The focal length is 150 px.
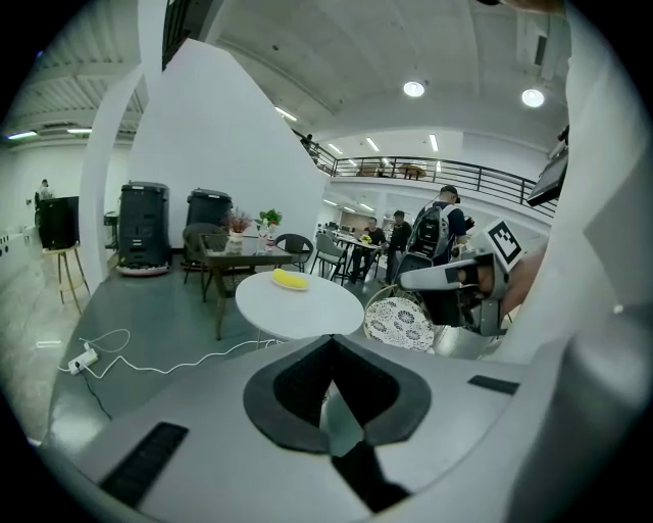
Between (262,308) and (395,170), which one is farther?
(395,170)

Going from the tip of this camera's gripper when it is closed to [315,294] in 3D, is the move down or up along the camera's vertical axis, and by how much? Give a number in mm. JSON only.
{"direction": "down", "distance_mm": 93}

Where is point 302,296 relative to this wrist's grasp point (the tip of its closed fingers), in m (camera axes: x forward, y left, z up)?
(0.478, 0.110, -0.091)

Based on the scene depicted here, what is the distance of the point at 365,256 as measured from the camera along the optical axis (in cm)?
310.9

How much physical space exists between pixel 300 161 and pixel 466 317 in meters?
3.687

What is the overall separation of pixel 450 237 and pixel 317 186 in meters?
3.270

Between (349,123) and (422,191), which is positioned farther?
(349,123)

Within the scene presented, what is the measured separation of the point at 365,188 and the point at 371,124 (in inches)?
90.86

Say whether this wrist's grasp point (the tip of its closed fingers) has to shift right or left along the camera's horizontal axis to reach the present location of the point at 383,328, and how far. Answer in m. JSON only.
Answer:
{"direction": "right", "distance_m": 0.289}

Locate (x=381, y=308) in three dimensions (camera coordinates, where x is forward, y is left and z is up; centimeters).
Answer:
(90.3, -32.5, -30.5)

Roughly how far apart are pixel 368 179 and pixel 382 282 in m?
3.341

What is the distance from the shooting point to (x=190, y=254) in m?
1.528

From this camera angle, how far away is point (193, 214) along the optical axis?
4.952ft

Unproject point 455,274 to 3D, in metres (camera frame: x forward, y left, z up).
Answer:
(0.161, -0.158, -0.018)

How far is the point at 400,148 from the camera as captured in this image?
4.600 m

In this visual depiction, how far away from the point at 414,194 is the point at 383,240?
75.32 inches

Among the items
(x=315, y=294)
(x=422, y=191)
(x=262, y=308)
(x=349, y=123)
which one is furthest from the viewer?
(x=349, y=123)

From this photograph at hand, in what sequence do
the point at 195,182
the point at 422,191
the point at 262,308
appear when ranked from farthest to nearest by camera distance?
the point at 422,191 > the point at 195,182 > the point at 262,308

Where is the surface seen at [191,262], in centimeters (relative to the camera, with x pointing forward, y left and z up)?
(157.3, 173.6, -2.8)

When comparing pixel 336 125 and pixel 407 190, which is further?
pixel 336 125

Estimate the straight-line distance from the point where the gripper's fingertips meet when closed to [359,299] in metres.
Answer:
2.267

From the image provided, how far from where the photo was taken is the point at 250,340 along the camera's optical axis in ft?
3.449

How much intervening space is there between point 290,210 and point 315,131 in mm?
4418

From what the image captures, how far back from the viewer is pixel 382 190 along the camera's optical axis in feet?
14.287

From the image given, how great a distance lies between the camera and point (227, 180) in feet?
6.737

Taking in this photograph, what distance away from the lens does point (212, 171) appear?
1842 mm

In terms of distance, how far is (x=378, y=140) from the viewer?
15.532 ft
